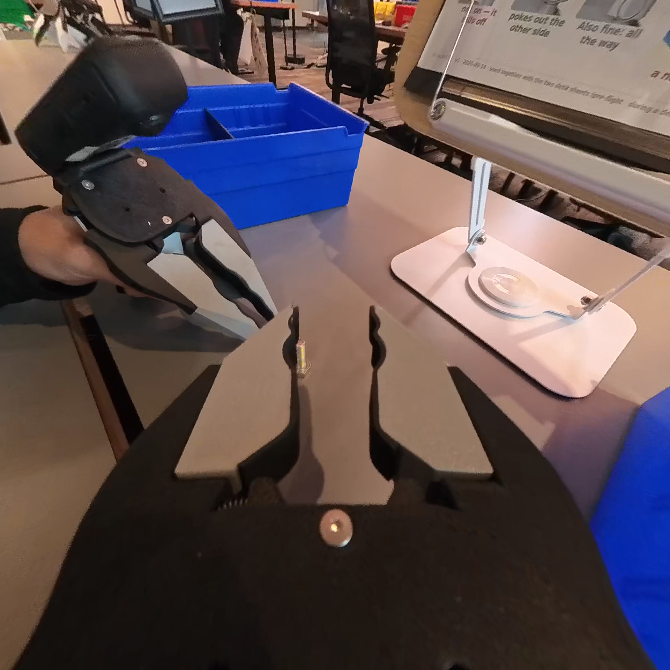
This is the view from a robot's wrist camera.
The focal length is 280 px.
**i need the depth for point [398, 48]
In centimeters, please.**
About 214.4 centimeters from the camera.

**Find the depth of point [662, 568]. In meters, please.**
I'd say 0.112 meters.

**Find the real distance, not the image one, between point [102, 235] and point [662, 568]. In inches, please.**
approx 12.5 inches

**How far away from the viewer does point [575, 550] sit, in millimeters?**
Point [575, 550] sits about 51 millimeters away.

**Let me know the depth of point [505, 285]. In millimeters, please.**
That's 305 millimeters.

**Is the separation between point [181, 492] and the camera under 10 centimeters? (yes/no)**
yes

